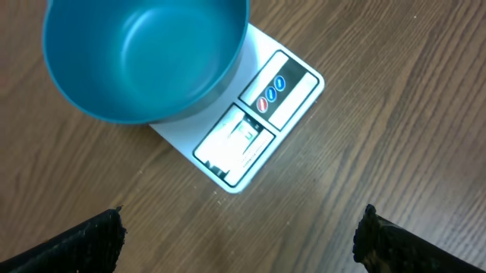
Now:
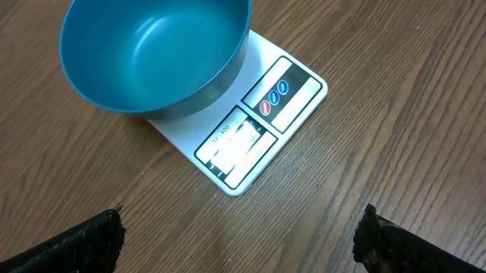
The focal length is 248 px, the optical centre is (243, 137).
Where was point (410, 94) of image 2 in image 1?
[404, 88]
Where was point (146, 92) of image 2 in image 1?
[139, 90]
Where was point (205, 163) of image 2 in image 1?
[204, 162]
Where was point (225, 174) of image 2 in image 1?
[225, 173]
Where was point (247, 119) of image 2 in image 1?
[244, 117]
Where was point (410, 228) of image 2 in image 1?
[400, 218]
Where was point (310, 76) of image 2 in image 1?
[307, 71]
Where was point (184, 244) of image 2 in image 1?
[187, 240]
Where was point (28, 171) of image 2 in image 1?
[20, 172]
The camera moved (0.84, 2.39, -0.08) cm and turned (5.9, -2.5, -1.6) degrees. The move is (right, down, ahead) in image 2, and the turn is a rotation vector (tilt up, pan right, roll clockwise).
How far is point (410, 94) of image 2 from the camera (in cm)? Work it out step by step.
Match in image 1: (404, 88)
Lens distortion: small
Corrected for the turn = (404, 88) rotated by (-5.9, 2.5, 1.6) degrees = (418, 118)
Parallax in y = 118 - 94 = 24 px
Pixels from centre = 118 - 137 = -19 px
Depth = (focal length * move down - pixels from centre * move ahead) / parallax = (248 * 2.39 - (-19) * (-0.08)) / 24 = (592.72 - 1.52) / 24 = 591.2 / 24 = 24.6 cm
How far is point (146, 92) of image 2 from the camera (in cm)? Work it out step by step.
Match in image 1: (139, 90)
Lens distortion: small
Corrected for the turn = (139, 90) rotated by (-5.9, 2.5, 1.6) degrees = (154, 114)
Parallax in y = 114 - 92 = 22 px
Pixels from centre = 114 - 137 = -23 px
Depth = (focal length * move down - pixels from centre * move ahead) / parallax = (248 * 2.39 - (-23) * (-0.08)) / 22 = (592.72 - 1.84) / 22 = 590.88 / 22 = 26.9 cm
